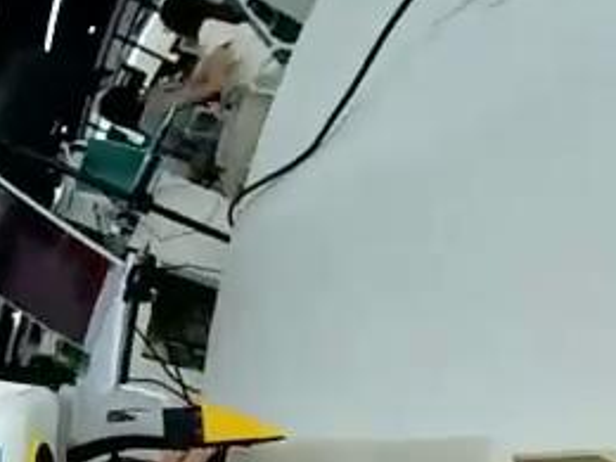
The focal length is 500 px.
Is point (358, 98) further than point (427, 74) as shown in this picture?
Yes

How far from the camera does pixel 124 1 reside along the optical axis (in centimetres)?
495.5

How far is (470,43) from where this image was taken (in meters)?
0.349

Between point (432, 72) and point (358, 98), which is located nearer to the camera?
point (432, 72)

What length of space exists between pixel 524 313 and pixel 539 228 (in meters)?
0.043

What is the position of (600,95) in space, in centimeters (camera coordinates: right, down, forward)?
(14.1, -7.4, 21.6)

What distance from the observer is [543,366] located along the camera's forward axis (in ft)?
0.610

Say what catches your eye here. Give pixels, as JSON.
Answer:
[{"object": "cable", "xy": [408, 1]}]

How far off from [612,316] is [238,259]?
505mm

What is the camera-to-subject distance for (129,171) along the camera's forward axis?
1802 millimetres

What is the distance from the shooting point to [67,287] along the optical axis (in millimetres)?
730

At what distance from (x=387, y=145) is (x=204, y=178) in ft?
7.347

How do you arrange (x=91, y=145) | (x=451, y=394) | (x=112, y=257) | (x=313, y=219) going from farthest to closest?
1. (x=91, y=145)
2. (x=112, y=257)
3. (x=313, y=219)
4. (x=451, y=394)

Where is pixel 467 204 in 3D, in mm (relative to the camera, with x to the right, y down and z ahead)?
(89, -16, 273)

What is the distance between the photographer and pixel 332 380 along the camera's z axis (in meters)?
0.329

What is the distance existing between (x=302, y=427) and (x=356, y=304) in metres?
0.099

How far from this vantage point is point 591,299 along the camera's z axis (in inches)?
7.00

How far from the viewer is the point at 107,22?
4967 millimetres
